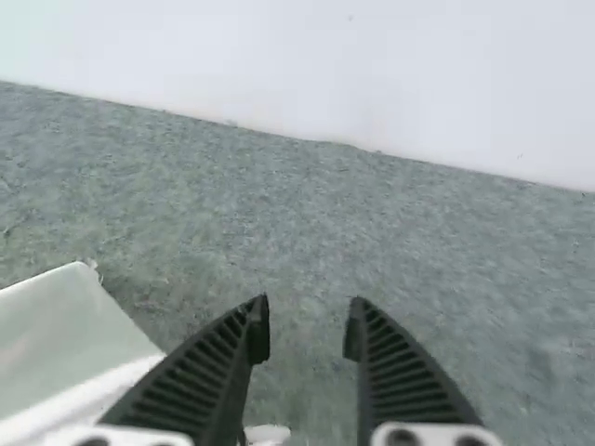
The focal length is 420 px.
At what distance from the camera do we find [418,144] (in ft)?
1.412

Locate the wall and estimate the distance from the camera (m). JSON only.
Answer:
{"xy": [372, 65], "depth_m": 0.371}

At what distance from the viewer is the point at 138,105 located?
413mm

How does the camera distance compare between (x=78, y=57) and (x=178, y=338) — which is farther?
(x=78, y=57)

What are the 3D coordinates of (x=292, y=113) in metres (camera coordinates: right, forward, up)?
(-0.014, 0.413, 0.108)

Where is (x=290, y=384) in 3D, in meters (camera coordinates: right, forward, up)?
(-0.011, 0.277, -0.106)

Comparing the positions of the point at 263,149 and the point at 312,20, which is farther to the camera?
the point at 263,149

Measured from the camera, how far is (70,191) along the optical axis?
0.332 meters

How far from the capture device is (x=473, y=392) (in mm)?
302

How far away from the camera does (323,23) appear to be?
34.5 cm

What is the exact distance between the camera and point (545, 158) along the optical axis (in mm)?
435

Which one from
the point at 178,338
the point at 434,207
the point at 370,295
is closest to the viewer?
the point at 178,338

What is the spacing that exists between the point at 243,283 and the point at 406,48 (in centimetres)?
23.7

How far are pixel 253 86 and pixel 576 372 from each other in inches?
14.45

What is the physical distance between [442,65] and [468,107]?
0.053m

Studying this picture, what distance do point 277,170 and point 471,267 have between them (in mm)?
196

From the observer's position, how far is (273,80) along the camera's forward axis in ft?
1.276

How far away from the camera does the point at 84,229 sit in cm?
31.5
